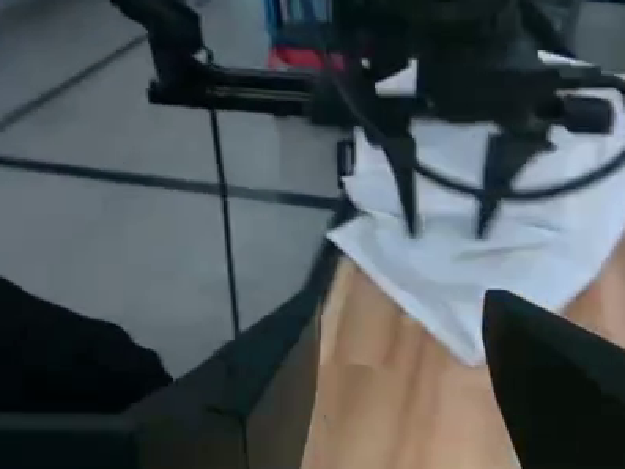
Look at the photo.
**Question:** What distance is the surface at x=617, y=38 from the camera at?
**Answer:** Roughly 2.50 m

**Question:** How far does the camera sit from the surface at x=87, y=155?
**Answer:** Roughly 2.09 m

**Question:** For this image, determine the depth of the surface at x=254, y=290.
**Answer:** Roughly 1.46 m

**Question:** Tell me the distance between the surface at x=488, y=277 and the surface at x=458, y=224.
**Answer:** Roughly 0.05 m

